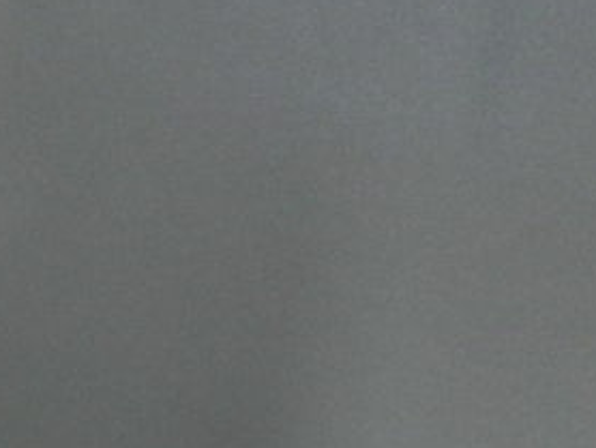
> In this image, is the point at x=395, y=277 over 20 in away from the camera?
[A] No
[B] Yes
[A] No
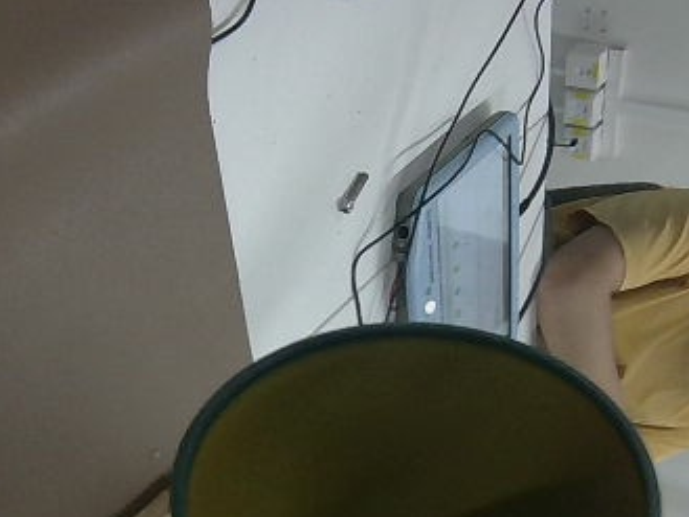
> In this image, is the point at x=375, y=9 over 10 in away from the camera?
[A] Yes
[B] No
[A] Yes
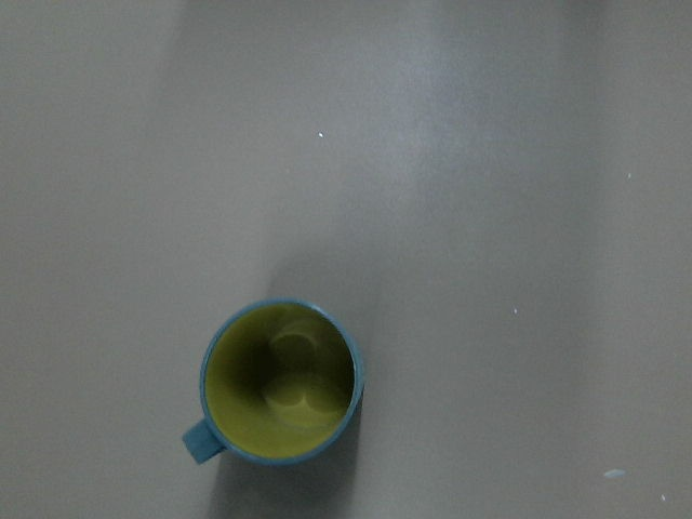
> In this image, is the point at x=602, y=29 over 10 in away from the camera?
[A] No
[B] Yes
[B] Yes
